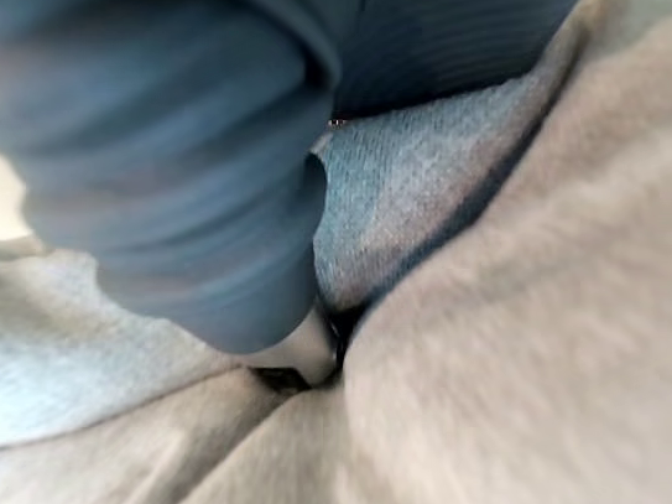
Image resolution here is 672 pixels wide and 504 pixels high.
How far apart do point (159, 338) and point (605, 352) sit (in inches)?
3.01

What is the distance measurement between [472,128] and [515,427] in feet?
0.174

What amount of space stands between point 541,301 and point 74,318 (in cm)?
8.4

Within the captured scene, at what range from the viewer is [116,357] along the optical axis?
0.247ft

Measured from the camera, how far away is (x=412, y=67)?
67 mm

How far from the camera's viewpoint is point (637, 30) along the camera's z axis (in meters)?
0.066

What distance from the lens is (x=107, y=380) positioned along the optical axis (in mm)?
75

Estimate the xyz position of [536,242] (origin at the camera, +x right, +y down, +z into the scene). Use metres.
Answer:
(0.030, -0.001, 0.056)

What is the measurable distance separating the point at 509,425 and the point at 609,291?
0.019 m

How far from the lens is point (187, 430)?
71 mm

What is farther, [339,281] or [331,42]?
[339,281]

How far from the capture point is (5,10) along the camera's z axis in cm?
2.8

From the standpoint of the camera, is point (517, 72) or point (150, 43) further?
point (517, 72)

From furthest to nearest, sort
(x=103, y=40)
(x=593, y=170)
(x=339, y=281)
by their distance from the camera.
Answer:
(x=339, y=281), (x=593, y=170), (x=103, y=40)

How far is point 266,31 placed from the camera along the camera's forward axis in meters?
0.036

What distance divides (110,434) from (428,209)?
3.07 inches

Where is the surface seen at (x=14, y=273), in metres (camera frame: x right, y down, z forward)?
(-0.068, 0.005, 0.079)

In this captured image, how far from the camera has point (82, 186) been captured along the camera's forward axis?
0.038 m

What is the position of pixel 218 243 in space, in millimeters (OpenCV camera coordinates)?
(-14, -1, 46)

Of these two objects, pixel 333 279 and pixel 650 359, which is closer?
pixel 650 359

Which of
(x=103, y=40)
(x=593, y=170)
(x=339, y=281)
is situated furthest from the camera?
(x=339, y=281)

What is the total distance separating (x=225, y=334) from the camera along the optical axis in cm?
6.0

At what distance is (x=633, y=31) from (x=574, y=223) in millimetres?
42
